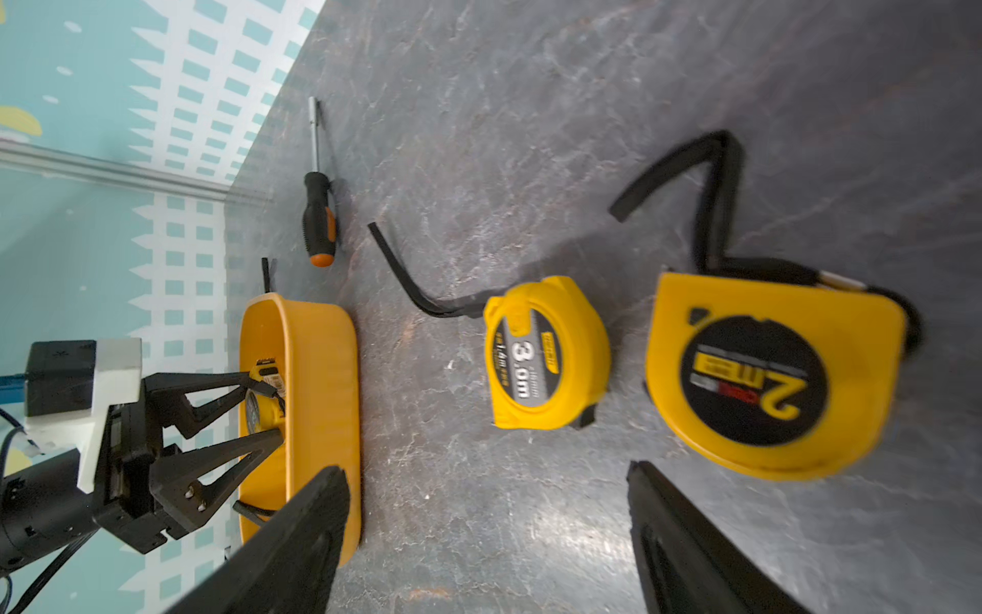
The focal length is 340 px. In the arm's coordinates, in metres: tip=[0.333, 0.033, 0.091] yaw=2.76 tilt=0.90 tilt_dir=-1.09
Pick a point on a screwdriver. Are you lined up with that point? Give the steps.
Screwdriver: at (318, 222)
Spot straight below the gripper: (613, 428)
Error right in the picture ≈ -0.286 m
Error up in the picture ≈ 0.136 m
Picture right, in the arm's axes = (cos(yaw), sin(yaw)) = (cos(2.76), sin(2.76)) = (-0.928, 0.372)
Picture up, in the arm's axes = (-sin(yaw), cos(yaw)) = (-0.372, -0.928)
Move = error right × picture right + error up × picture up = -0.286 × (-0.928, 0.372) + 0.136 × (-0.372, -0.928) = (0.215, -0.233) m
New position = tip + move = (0.333, 0.033) + (0.215, -0.233) = (0.548, -0.200) m
Distance to move = √(0.215² + (-0.233)²) = 0.317 m
Lined up (within 0.02 m)? 0.317 ≥ 0.02, so no
